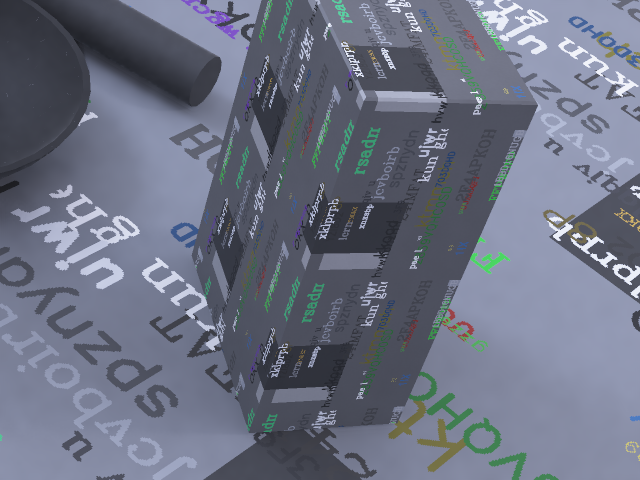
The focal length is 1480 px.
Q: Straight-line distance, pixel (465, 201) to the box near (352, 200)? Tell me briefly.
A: As the crow flies, pixel (465, 201) to the box near (352, 200) is 3.9 cm.
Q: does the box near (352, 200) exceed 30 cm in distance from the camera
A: Yep
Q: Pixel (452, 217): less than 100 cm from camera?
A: Yep
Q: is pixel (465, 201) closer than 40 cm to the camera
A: Nope
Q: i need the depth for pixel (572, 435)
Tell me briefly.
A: Looking through the camera, pixel (572, 435) is about 56.6 cm away.
